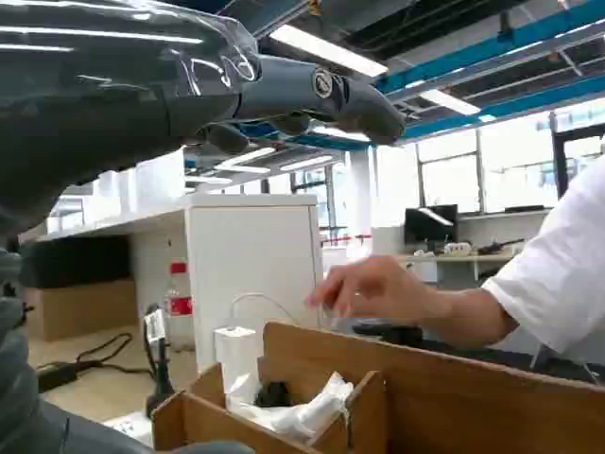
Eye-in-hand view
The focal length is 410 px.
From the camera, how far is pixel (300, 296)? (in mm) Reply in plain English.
Close to 550 millimeters.
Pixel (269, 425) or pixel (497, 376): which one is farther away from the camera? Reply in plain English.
Pixel (269, 425), by depth.
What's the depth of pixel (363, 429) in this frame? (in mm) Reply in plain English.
Somewhere near 177 millimeters.
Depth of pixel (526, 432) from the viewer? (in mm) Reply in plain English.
I'd estimate 141 millimeters.
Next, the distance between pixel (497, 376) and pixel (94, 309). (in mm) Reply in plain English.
1039 millimeters or so.
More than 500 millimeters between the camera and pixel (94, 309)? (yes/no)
Yes.
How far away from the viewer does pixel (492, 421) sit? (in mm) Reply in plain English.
That's 151 millimeters.
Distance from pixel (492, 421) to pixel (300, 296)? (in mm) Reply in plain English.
It comes to 407 millimeters.
